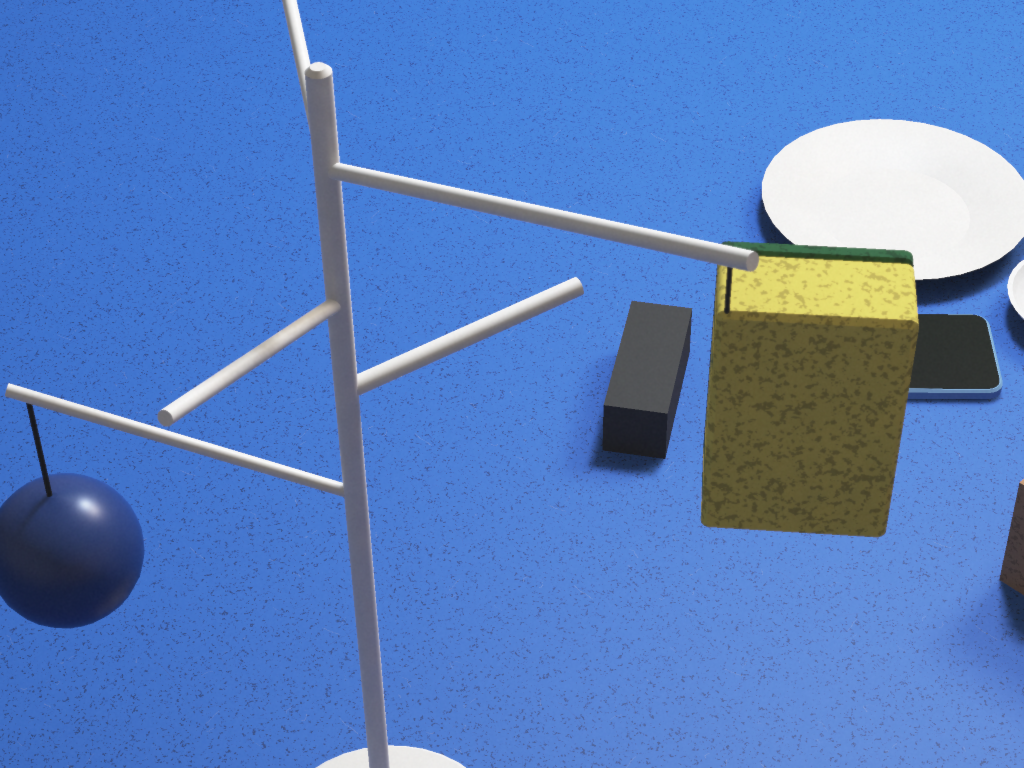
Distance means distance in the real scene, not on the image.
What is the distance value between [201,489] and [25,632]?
137 mm

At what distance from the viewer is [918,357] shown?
4.213ft

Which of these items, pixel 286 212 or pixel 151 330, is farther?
pixel 286 212

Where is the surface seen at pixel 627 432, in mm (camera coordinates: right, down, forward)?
(67, 28, 1224)

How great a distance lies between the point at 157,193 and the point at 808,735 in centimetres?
61.6

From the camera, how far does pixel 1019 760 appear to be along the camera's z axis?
106.4 centimetres

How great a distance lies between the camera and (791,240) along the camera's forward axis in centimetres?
135.7

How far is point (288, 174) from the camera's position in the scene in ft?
4.752

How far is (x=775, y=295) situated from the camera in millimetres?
646

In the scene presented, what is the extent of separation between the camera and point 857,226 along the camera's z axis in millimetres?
1390

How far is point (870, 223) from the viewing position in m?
1.392

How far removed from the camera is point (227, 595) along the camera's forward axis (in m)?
1.156

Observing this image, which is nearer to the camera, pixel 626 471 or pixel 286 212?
pixel 626 471

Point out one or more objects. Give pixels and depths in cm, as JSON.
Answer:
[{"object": "ball", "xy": [68, 551], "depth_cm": 87.2}, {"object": "block", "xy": [647, 380], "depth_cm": 123.0}]

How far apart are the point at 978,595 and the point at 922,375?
0.173m

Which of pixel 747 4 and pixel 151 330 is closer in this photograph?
pixel 151 330

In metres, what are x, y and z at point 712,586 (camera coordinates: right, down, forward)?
(0.110, 0.112, 1.156)

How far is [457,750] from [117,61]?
69.7 cm
